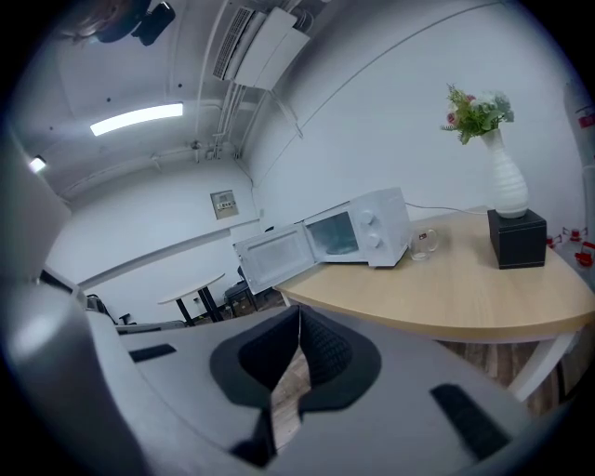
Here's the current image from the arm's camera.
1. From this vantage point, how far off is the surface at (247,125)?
222.0 cm
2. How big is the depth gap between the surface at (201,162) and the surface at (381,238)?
202.6 cm
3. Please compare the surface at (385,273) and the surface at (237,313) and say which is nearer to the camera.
the surface at (385,273)
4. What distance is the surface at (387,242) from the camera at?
38.9 cm
